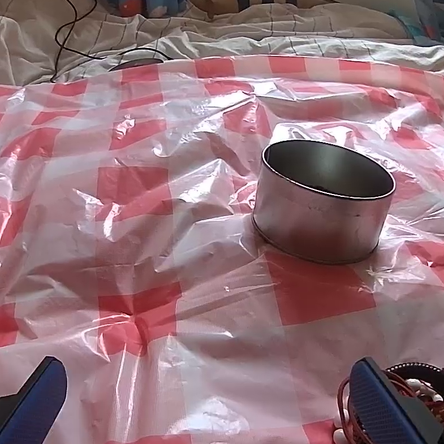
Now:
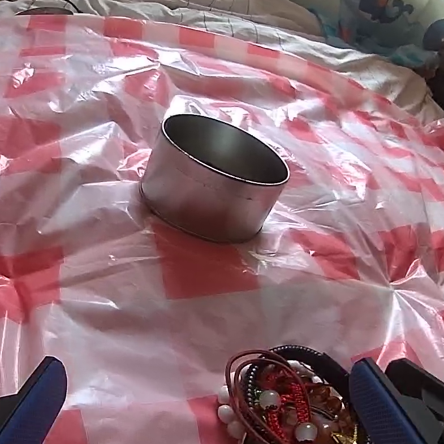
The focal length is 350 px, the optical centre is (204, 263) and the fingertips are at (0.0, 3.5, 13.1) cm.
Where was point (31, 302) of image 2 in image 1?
[150, 336]
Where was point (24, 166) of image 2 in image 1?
[136, 211]
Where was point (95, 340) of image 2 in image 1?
[211, 369]
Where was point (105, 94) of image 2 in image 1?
[206, 133]
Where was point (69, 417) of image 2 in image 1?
[178, 441]
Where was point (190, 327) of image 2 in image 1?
[306, 352]
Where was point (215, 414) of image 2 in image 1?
[331, 439]
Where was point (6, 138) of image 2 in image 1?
[116, 186]
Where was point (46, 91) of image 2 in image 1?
[149, 139]
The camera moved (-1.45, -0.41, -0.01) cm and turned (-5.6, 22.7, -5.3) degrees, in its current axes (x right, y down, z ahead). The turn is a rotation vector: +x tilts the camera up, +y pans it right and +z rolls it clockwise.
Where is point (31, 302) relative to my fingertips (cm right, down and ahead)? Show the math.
Same point in image 1: (150, 336)
Lens distortion: too large to triangulate
Depth by eye ~ 16.3 cm
Right of the camera ~ -8.9 cm
Down from the camera ~ 2.0 cm
From the fingertips = (right, down, depth) - fingertips = (-8.9, 2.0, 16.3) - (0.0, 3.5, 13.1) = (-8.9, -1.5, 3.2) cm
Between the fingers? no
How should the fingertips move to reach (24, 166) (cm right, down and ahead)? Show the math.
Same point in image 1: (136, 211)
Lens distortion: too large to triangulate
Depth by eye ~ 20.1 cm
Right of the camera ~ -11.9 cm
Down from the camera ~ -6.3 cm
From the fingertips = (right, down, depth) - fingertips = (-11.9, -6.3, 20.1) - (0.0, 3.5, 13.1) = (-11.9, -9.8, 7.0) cm
Between the fingers? no
